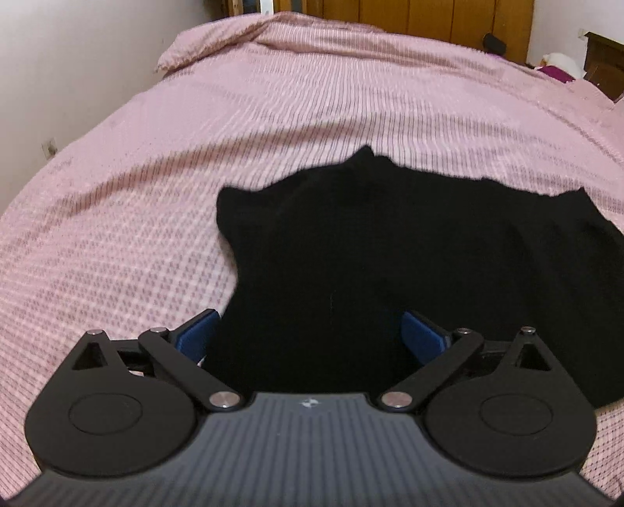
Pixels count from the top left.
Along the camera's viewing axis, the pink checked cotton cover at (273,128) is 315 mm out.
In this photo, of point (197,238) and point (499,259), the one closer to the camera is point (499,259).
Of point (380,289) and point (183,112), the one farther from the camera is point (183,112).
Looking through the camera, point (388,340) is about 147 mm away.
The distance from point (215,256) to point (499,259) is 209 mm.
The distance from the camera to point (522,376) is 60 mm.
